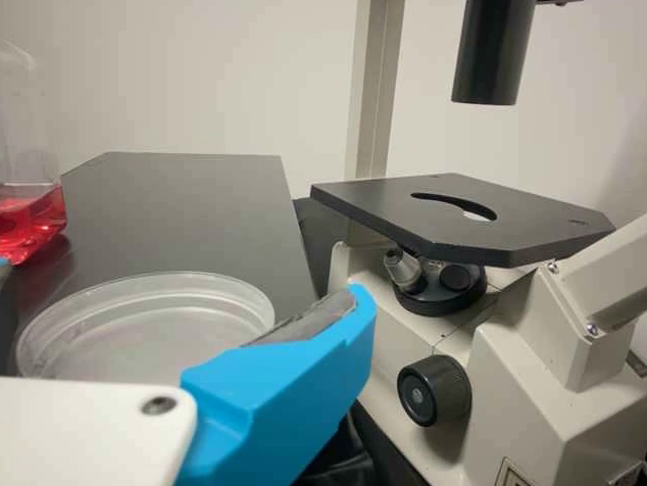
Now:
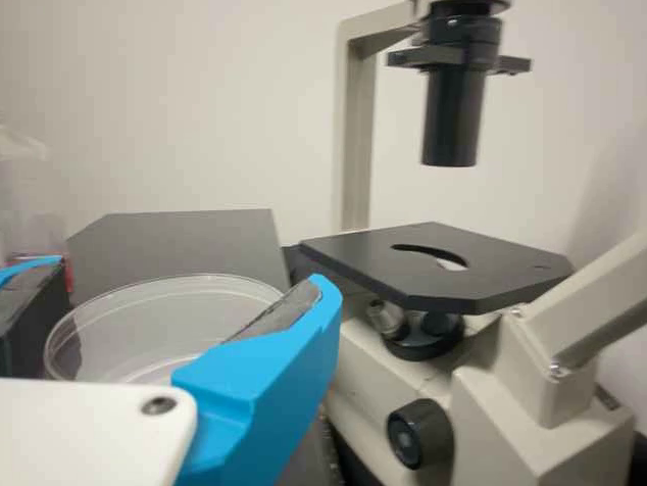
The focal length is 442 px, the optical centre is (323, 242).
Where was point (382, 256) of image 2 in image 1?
[401, 204]
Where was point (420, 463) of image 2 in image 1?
[434, 420]
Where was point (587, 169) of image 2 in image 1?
[625, 123]
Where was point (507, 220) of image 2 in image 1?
[530, 177]
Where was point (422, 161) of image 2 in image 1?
[456, 97]
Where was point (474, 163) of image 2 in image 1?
[514, 101]
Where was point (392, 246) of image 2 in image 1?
[412, 194]
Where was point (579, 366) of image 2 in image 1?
[615, 327]
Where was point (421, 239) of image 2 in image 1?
[444, 189]
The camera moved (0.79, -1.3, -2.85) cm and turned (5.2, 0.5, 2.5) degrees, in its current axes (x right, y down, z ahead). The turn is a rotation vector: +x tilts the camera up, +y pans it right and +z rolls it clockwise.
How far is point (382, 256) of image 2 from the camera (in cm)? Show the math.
Same point in image 1: (401, 204)
Lens distortion: small
Without the rotation = (401, 204) rotated by (-5.2, -0.5, -2.5) degrees = (396, 241)
Disparity in y = 241 - 256 = -15 px
Pixels from centre = 241 - 242 = -1 px
Depth = (focal length · move down - pixels from centre · move ahead) / disparity = (442 · (-1.3) - (-1) · (-2.85)) / (-15) = (-574.6 - 2.85) / (-15) = -577.45 / (-15) = 38.5 cm
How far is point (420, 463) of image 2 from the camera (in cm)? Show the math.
Same point in image 1: (434, 420)
Lens distortion: small
Without the rotation = (434, 420) rotated by (-5.2, -0.5, -2.5) degrees = (443, 463)
Disparity in x = 443 - 420 = 23 px
Pixels from centre = 443 - 323 = 120 px
Depth = (focal length · move right - pixels from centre · move ahead) / disparity = (442 · 0.79 - 120 · (-2.85)) / 23 = (349.18 - (-342)) / 23 = 691.18 / 23 = 30.1 cm
